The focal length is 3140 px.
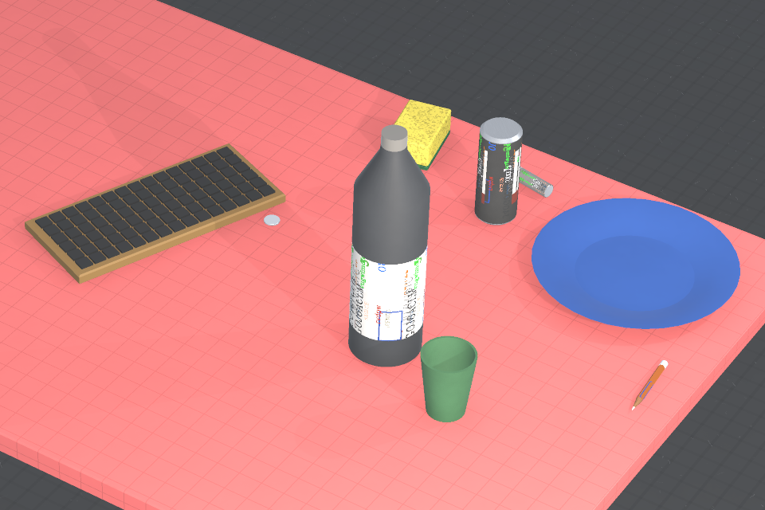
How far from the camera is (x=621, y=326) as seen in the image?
12.270 feet

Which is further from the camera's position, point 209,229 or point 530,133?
point 530,133

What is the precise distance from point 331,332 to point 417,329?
0.116 metres

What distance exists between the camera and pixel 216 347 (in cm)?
371.8

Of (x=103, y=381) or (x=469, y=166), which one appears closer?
(x=103, y=381)

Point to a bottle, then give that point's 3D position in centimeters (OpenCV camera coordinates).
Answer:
[389,255], at (0.8, 0.0, 359.5)

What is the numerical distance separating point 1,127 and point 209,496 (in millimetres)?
745

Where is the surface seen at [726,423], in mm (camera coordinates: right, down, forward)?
(529, 259, 4829)

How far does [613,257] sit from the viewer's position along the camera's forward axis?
3.870 m

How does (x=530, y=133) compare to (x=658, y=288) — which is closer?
(x=658, y=288)

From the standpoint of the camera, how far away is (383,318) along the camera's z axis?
3.653 meters

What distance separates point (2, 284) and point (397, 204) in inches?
21.34

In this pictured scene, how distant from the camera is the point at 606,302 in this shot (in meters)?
3.801

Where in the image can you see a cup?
[447, 376]

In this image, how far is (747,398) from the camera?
15.999 feet

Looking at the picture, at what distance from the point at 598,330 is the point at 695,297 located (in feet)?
0.439

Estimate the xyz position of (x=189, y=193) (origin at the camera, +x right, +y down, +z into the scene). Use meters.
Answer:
(-0.242, -0.077, 3.926)

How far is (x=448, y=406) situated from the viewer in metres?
3.606

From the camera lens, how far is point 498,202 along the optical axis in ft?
12.766
